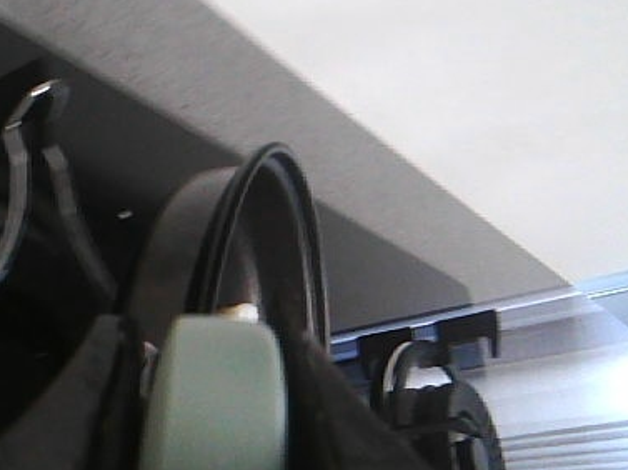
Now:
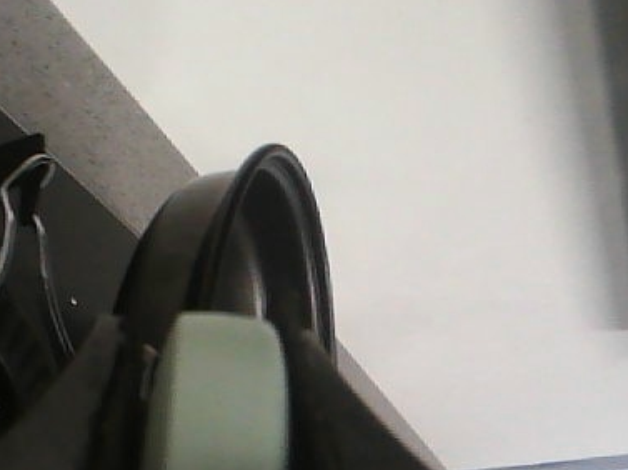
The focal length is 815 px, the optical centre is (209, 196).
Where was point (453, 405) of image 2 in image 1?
[568, 224]
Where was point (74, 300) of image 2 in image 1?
[122, 215]
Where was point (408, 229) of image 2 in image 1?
[498, 58]
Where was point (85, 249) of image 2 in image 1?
[134, 153]
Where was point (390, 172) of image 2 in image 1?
[469, 1]
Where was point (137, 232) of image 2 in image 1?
[191, 120]
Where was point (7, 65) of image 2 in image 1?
out of view
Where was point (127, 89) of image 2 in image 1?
out of view
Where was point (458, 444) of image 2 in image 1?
[577, 259]
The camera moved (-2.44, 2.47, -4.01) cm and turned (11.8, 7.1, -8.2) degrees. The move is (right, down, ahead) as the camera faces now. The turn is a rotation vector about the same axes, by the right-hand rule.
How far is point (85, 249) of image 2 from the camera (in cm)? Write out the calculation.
Match in image 1: (134, 153)
Lens distortion: small
Without the rotation = (134, 153) rotated by (-11.8, -7.1, 8.2) degrees = (24, 304)
Disparity in x = 24 - 85 = -61 px
Pixels from centre = 24 - 209 = -185 px
Depth = (focal length · move right - pixels from centre · move ahead) / disparity = (815 · (-2.44) - (-185) · (-4.01)) / (-61) = (-1988.6 - 741.85) / (-61) = -2730.45 / (-61) = 44.8 cm
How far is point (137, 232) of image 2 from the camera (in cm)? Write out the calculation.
Match in image 1: (191, 120)
Lens distortion: small
Without the rotation = (191, 120) rotated by (-11.8, -7.1, 8.2) degrees = (88, 279)
Disparity in x = 88 - 137 = -49 px
Pixels from centre = 88 - 209 = -121 px
Depth = (focal length · move right - pixels from centre · move ahead) / disparity = (815 · (-2.44) - (-121) · (-4.01)) / (-49) = (-1988.6 - 485.21) / (-49) = -2473.81 / (-49) = 50.5 cm
